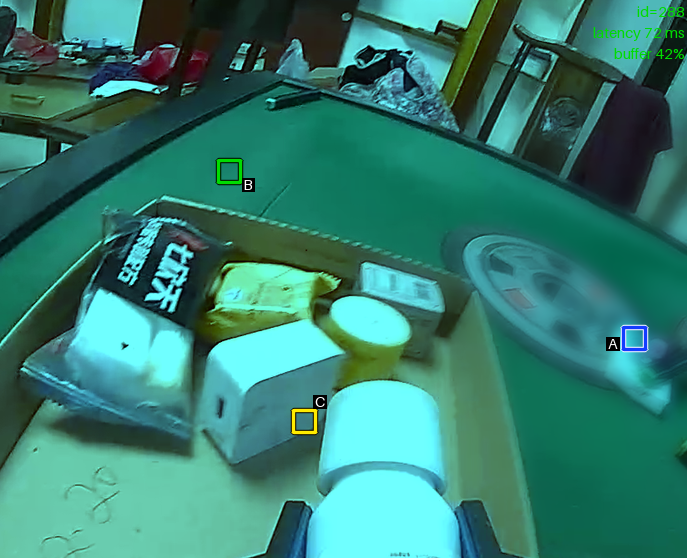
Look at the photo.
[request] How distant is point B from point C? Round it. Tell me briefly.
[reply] roughly 12 inches
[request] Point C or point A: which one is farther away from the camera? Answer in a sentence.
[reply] Point A sits farther back.
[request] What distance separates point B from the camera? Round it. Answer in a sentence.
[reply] The depth is 18 inches.
